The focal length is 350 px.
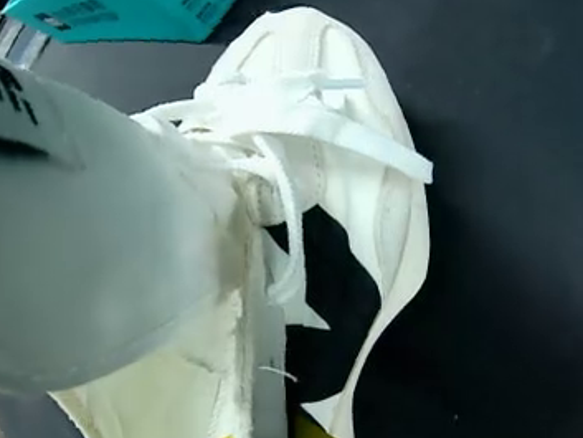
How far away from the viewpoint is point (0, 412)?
0.370 m

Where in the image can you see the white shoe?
(339, 182)

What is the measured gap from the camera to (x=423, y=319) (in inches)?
7.05

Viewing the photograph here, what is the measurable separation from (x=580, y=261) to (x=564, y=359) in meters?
0.057

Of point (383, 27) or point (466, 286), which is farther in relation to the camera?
point (383, 27)

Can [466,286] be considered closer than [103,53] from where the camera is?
Yes

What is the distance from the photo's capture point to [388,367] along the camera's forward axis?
0.591 ft

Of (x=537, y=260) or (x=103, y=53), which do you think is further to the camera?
(x=103, y=53)

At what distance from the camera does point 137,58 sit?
331 mm

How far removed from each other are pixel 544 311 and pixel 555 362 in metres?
0.031

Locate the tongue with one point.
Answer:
(43,232)

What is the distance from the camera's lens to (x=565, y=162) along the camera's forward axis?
16.2 cm

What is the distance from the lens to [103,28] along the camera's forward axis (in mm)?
327

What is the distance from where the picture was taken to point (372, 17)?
23.1cm

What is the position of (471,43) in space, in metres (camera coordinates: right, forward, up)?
(0.123, 0.198, 0.129)

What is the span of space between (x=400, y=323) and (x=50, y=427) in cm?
42.9

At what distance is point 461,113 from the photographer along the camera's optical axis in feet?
0.634

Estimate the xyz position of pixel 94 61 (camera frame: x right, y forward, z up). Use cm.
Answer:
(-25.1, 37.5, 22.2)
